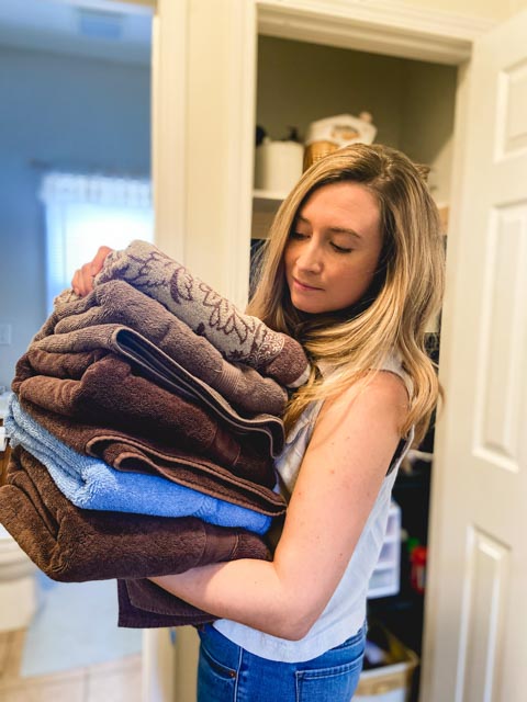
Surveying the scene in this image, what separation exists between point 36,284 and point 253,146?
20.5 inches

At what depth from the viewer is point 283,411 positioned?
517mm

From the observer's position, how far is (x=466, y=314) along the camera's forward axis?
1.06 m

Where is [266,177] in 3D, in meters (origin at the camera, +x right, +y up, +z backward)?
(0.01, 0.37, -1.07)

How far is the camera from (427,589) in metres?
1.27

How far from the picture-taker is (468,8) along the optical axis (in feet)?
3.58

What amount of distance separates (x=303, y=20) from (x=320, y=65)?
0.39m

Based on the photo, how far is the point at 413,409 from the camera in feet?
1.77

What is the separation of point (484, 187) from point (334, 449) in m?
0.78

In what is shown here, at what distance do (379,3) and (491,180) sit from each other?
16.9 inches

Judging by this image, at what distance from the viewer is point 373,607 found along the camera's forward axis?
1540 millimetres

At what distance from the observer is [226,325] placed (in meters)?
0.47

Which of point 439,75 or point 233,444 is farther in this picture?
point 439,75

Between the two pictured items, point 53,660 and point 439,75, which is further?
point 439,75

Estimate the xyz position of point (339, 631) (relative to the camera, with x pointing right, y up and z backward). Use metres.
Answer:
(0.09, -0.35, -0.62)

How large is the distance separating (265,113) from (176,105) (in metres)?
0.45

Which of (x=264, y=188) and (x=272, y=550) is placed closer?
(x=272, y=550)

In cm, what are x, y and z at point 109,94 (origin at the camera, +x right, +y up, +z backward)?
(-31, 51, -99)

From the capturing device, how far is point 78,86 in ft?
2.71

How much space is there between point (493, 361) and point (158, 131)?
0.81m

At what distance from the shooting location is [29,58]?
72 cm

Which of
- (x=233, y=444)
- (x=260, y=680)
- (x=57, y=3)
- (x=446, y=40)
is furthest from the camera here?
(x=446, y=40)

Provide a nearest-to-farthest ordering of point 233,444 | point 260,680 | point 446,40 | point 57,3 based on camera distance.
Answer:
point 233,444, point 260,680, point 57,3, point 446,40
